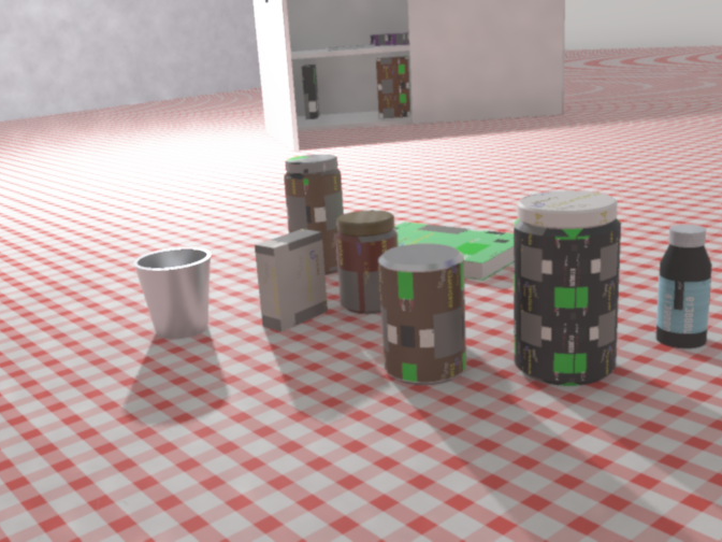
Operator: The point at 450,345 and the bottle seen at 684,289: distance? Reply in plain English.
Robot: Somewhere around 22.0 centimeters.
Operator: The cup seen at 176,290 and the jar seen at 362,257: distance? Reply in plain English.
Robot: Somewhere around 19.8 centimeters.
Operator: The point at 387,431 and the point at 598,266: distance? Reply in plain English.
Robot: Somewhere around 21.5 centimeters.
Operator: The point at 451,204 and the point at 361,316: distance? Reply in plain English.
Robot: Somewhere around 53.6 centimeters.
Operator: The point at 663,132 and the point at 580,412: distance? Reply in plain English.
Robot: Somewhere around 147.7 centimeters.
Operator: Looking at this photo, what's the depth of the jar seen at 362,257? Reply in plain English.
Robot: Somewhere near 85.5 centimeters.
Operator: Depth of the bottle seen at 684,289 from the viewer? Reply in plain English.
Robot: It's about 73.1 centimeters away.
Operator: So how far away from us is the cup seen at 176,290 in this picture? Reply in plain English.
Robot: Depth: 81.7 centimeters.
